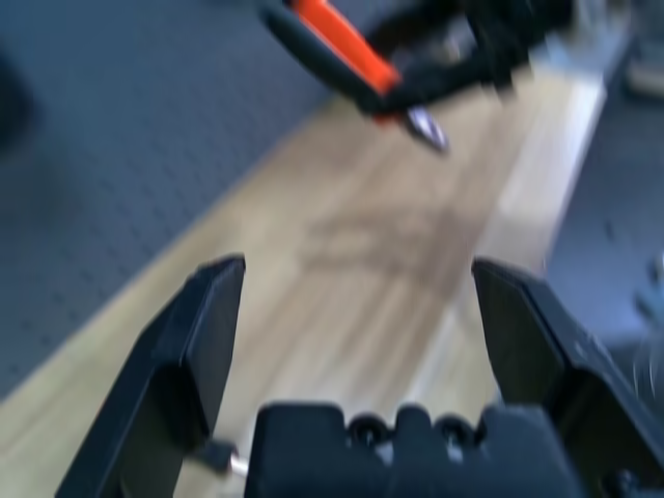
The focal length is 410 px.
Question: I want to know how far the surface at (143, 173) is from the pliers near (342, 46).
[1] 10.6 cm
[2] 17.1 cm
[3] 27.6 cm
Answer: [2] 17.1 cm

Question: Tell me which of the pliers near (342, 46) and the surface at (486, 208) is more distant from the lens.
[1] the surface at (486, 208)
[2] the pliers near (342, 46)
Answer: [1] the surface at (486, 208)

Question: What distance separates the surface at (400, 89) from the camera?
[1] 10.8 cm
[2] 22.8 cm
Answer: [2] 22.8 cm

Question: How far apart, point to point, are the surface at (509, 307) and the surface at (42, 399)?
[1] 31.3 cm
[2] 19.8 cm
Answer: [1] 31.3 cm

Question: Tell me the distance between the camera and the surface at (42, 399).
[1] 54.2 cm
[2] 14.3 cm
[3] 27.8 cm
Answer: [3] 27.8 cm

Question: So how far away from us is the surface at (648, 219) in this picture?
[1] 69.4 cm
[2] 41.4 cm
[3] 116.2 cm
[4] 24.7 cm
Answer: [3] 116.2 cm

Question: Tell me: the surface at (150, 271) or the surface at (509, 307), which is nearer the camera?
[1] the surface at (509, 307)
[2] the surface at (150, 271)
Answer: [1] the surface at (509, 307)

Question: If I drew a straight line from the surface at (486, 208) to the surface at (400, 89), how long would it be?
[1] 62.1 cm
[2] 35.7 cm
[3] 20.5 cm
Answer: [3] 20.5 cm

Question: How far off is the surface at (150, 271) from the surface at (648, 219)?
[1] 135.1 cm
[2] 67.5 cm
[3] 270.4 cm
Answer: [1] 135.1 cm

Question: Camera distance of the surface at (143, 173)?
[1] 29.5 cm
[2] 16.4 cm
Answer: [1] 29.5 cm

